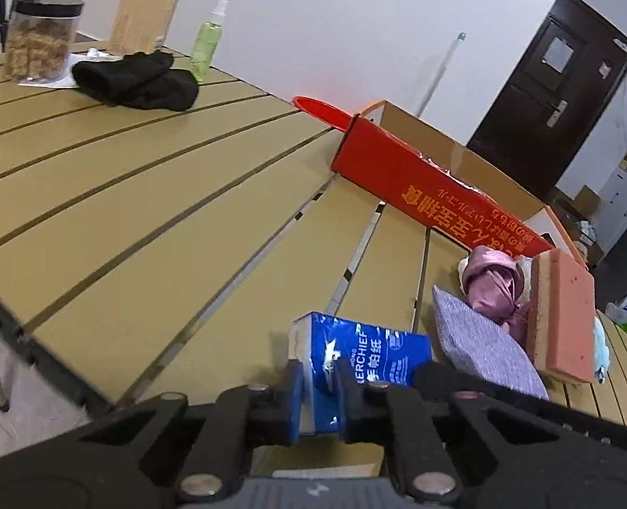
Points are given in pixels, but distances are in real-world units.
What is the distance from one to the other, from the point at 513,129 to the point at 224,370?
3.935 meters

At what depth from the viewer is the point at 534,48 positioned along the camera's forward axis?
2.942m

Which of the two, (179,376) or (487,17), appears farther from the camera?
(487,17)

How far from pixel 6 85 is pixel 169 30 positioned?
175.7 cm

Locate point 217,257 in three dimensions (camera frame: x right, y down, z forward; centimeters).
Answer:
(-6.0, 0.2, 24.6)

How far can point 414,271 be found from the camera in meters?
0.342

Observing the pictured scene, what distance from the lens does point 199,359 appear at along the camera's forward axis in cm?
18.1

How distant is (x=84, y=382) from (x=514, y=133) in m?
3.993

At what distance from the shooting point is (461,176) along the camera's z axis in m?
0.610

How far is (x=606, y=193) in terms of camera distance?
3.022m

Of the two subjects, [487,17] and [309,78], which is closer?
[487,17]

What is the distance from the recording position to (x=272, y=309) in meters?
0.231

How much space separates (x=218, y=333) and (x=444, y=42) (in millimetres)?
1582

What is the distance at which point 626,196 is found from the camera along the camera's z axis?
268.8 centimetres

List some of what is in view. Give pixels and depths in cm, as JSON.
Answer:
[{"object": "beige carton", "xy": [145, 8], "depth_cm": 44.5}, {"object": "open red cardboard box", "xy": [435, 190], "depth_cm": 41.4}, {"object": "small green spray bottle", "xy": [207, 44], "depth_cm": 48.9}, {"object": "tan slatted table", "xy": [120, 212], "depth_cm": 23.8}, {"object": "black lid", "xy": [49, 6], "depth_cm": 29.2}, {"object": "blue tissue packet", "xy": [366, 352], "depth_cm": 17.6}]

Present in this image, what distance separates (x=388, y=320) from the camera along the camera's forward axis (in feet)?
0.890

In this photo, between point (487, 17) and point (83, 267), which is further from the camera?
point (487, 17)

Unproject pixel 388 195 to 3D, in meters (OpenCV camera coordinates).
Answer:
(0.083, -0.067, 0.435)
